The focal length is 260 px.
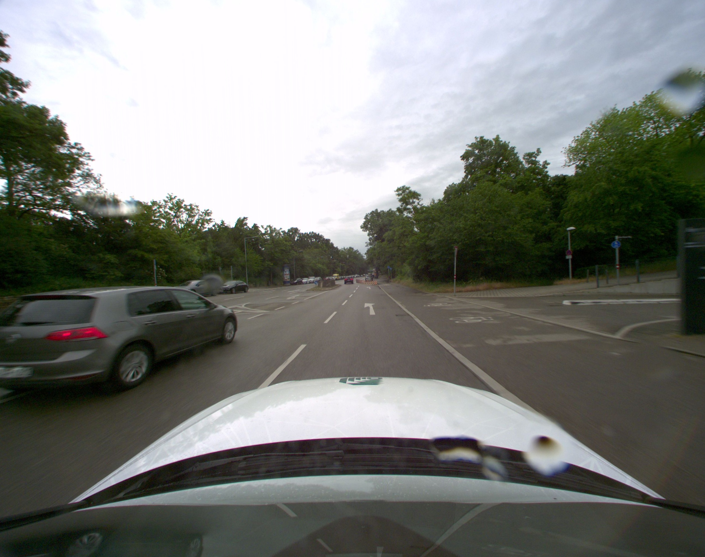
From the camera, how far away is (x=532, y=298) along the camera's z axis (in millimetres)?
13352

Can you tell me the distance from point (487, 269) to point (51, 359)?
30.2 m

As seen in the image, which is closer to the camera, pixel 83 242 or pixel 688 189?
pixel 688 189

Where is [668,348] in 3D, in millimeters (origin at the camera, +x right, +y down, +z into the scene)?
(5093, 1154, 4322)

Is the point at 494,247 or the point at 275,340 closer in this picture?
the point at 275,340

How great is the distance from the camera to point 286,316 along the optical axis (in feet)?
36.1

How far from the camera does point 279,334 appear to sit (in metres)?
7.49

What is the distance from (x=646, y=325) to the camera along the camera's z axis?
5.58 meters

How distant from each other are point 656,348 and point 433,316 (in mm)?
5594

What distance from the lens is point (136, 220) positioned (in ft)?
81.2

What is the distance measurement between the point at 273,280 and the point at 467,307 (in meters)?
53.2

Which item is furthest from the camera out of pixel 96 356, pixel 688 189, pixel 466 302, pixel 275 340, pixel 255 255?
pixel 255 255

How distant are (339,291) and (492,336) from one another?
22432mm

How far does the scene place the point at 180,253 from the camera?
3125 cm

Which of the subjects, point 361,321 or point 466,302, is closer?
point 361,321

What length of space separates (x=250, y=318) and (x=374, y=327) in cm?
540

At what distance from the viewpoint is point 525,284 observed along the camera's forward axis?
74.1ft

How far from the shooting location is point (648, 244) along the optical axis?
21.8 meters

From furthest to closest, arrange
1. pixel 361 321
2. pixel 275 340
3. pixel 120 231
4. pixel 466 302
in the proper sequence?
pixel 120 231, pixel 466 302, pixel 361 321, pixel 275 340

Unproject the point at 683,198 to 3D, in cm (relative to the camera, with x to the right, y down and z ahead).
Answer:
(2766, -652, 2239)

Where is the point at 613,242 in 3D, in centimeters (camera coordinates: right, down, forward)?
(1512, -200, 1557)

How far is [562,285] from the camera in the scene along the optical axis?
59.6ft

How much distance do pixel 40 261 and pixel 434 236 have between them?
92.4 feet
